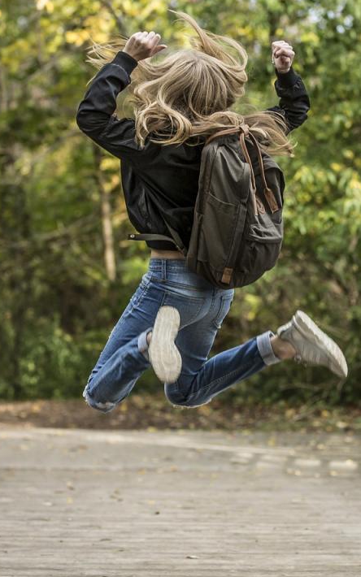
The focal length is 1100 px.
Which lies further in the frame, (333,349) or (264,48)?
(264,48)

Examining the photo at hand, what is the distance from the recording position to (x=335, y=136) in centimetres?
1121

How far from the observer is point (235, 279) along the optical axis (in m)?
4.20

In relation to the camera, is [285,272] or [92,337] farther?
[92,337]

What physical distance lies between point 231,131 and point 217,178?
235mm

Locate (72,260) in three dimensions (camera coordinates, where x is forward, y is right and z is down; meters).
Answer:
(15.20, -1.48, -0.39)

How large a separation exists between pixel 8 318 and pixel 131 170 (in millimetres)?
10618

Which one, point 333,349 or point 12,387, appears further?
point 12,387

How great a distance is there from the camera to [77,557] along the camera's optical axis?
5569 millimetres

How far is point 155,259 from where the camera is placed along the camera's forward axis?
433 centimetres

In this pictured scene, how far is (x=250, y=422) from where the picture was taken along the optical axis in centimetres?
1175

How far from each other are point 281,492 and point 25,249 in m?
8.10

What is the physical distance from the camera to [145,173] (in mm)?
4150

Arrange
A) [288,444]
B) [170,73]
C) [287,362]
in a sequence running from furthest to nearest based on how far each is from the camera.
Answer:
[287,362] > [288,444] > [170,73]

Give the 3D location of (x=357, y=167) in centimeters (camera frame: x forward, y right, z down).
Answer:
(1120, 181, -123)

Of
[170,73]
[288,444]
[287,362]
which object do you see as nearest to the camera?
[170,73]

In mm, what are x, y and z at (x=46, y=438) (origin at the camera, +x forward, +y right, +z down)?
(10675, -1283, 1439)

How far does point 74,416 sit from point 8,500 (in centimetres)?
496

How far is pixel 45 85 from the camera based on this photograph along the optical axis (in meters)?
15.2

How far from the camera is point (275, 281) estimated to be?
11856 millimetres

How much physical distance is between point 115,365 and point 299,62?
280 inches

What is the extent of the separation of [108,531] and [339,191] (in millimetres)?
5696

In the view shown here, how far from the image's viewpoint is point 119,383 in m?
4.43
